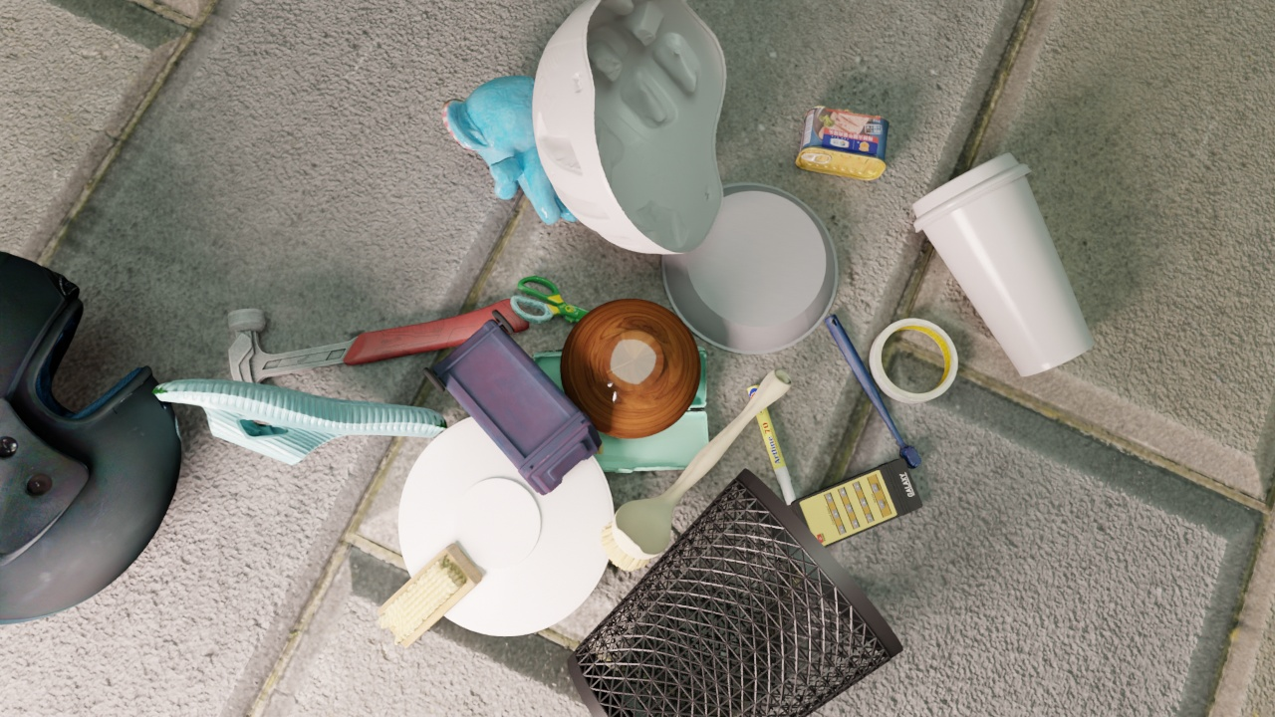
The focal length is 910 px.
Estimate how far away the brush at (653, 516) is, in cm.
92.7
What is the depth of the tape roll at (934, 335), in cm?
101.1
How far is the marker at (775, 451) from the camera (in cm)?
98.7
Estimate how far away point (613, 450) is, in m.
0.945
